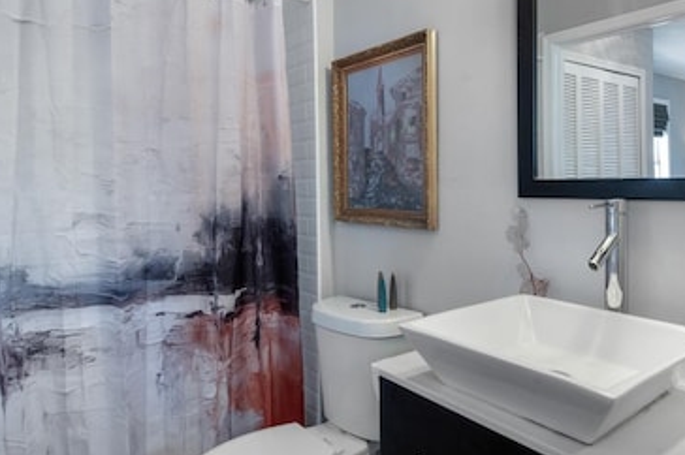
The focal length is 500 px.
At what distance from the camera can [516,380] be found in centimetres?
81

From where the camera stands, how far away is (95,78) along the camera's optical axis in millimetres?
1549

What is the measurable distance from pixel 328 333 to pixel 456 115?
0.80 metres

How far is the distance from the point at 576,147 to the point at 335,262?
42.5 inches

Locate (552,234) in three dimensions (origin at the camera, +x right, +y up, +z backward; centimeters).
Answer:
(53, -1, -125)

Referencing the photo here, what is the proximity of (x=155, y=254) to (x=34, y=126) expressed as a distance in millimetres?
516

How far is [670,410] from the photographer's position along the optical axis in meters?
0.89

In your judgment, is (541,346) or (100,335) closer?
(541,346)

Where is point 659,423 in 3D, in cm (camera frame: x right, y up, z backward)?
(53, -33, -85)

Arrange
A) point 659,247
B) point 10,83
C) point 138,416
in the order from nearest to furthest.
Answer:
point 659,247 < point 10,83 < point 138,416

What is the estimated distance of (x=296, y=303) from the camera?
1969mm

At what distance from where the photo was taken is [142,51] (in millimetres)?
1601

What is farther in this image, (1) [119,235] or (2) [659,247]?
(1) [119,235]

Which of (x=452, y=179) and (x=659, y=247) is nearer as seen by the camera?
(x=659, y=247)

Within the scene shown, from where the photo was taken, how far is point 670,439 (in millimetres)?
799

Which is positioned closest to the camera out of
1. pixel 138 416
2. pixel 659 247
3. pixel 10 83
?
pixel 659 247

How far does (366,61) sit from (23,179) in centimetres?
115

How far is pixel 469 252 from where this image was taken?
58.0 inches

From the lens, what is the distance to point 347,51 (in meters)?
1.90

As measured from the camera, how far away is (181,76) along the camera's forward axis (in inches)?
65.4

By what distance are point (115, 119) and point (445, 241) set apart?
1094mm

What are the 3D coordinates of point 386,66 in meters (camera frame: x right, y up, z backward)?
(0.15, 0.55, -1.69)

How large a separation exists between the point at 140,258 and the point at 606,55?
4.76 feet
